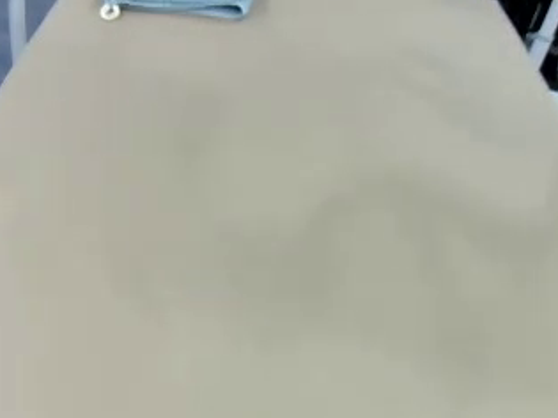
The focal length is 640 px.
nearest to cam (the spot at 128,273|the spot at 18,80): The spot at 128,273.
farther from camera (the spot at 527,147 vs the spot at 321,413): The spot at 527,147.
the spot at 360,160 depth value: 22 inches.
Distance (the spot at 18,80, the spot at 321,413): 17 inches.
